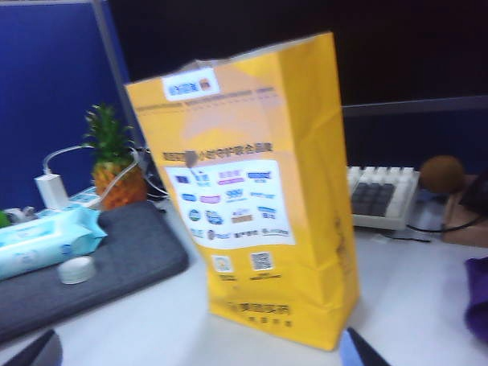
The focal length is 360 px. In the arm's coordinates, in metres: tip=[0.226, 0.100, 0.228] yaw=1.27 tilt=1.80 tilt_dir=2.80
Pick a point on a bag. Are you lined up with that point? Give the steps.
Bag: at (255, 185)
Where the gripper would land if it went straight down: below the picture
Offset right in the picture ≈ 0.016 m
Offset up in the picture ≈ 0.218 m
Picture right, in the arm's axes = (cos(yaw), sin(yaw)) = (cos(1.27), sin(1.27)) = (0.296, 0.955)
Picture up, in the arm's axes = (-sin(yaw), cos(yaw)) = (-0.955, 0.296)
Move = offset right × picture right + offset up × picture up = 0.016 × (0.296, 0.955) + 0.218 × (-0.955, 0.296) = (-0.203, 0.080) m
Target = tip + move = (0.226, 0.100) + (-0.203, 0.080) = (0.023, 0.180) m
Distance to move = √((-0.203)² + 0.080²) = 0.218 m
Lined up (within 0.02 m)? 0.218 ≥ 0.02, so no
